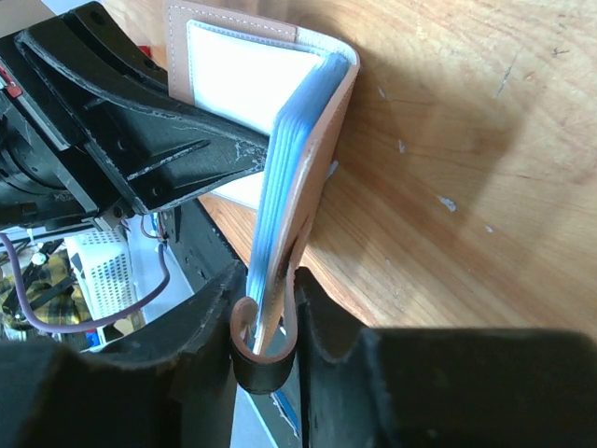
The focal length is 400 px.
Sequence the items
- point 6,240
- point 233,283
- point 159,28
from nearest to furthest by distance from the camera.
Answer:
1. point 233,283
2. point 159,28
3. point 6,240

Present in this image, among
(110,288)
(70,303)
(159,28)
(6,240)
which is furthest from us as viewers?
(70,303)

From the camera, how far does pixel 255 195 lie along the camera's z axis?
213 mm

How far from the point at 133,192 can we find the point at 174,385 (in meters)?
0.160

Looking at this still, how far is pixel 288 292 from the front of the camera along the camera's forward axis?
4.84 inches

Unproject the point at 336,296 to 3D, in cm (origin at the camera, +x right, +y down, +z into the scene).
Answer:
(1.9, 3.6, 20.1)

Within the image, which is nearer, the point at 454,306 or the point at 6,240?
the point at 454,306

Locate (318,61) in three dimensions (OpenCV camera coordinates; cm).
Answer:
(0.8, -6.2, 15.2)

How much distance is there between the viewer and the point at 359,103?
15.5cm

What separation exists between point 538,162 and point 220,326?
91 mm

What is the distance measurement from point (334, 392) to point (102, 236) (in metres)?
0.908

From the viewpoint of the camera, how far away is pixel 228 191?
223 millimetres

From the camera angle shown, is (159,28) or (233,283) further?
(159,28)

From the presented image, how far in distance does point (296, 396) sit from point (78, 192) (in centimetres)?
18.6

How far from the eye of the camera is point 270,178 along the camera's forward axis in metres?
0.111

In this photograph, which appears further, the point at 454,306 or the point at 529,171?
the point at 454,306

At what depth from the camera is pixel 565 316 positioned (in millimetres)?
107

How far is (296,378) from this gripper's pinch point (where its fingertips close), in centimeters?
14.2

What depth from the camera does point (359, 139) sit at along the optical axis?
0.160 meters

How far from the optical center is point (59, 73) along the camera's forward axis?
17.6 centimetres

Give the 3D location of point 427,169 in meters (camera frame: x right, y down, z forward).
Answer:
(0.043, -0.018, 0.135)

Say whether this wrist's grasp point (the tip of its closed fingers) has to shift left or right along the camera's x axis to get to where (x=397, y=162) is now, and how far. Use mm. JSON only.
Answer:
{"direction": "right", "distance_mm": 47}

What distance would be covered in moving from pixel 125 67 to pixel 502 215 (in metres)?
0.178

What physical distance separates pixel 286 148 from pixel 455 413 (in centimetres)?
8.4

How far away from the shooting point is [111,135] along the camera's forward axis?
0.193m

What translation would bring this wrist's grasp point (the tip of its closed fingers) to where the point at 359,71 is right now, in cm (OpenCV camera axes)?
(3.4, -7.5, 0.2)

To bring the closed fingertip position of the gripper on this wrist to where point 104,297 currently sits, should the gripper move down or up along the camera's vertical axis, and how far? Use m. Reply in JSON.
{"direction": "down", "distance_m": 0.149}
